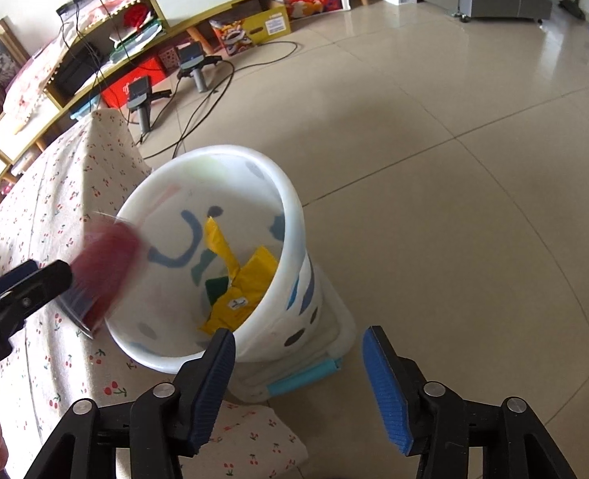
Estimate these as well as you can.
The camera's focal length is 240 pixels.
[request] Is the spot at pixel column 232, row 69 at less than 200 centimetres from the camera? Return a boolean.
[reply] True
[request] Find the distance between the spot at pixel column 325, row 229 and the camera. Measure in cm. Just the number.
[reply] 51.9
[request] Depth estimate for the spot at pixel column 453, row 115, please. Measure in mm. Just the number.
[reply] 595
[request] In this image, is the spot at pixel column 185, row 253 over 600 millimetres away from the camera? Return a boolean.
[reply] False
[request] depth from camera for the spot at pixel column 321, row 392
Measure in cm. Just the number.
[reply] 39.0
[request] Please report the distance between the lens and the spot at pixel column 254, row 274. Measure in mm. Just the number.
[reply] 265
